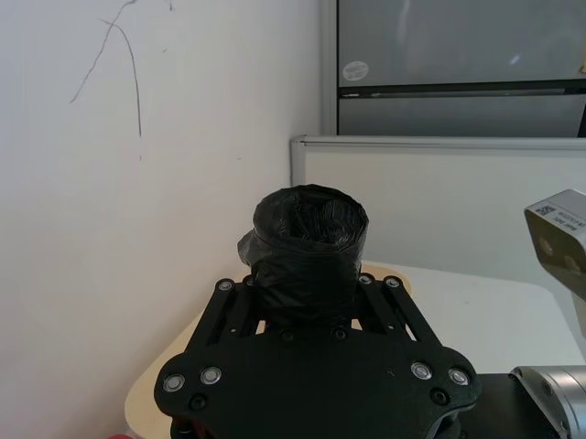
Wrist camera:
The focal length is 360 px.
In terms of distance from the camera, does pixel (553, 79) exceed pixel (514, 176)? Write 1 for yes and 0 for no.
1
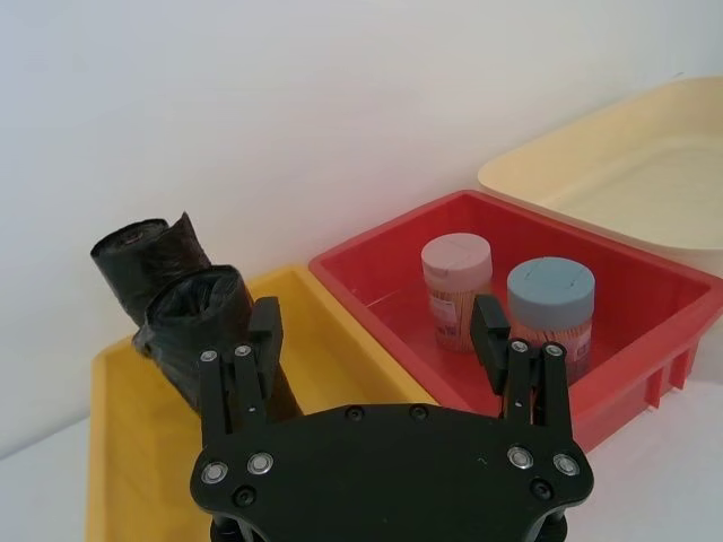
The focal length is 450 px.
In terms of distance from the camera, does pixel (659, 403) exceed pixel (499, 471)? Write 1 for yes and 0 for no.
1
